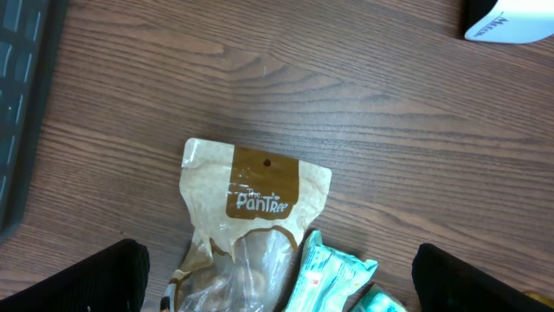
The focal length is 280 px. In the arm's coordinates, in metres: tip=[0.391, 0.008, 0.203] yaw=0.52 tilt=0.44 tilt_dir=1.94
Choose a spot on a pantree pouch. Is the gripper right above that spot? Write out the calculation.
Pantree pouch: pixel (255, 208)
Spot straight below the gripper: (263, 191)
Offset right in the image ≈ -0.006 m
Offset up in the image ≈ -0.015 m
Image right, in the arm's axes = (cos(yaw), sin(yaw)) = (cos(0.52), sin(0.52)) = (0.868, 0.497)
Image up, in the arm's axes = (-sin(yaw), cos(yaw)) = (-0.497, 0.868)
Move = offset right × image right + offset up × image up = -0.006 × (0.868, 0.497) + (-0.015) × (-0.497, 0.868) = (0.002, -0.016) m
New position = tip + move = (0.391, 0.008) + (0.002, -0.016) = (0.393, -0.008) m
Length of the move = √(0.002² + (-0.016)²) = 0.016 m
Lined up (within 0.02 m)? 0.016 < 0.02, so yes
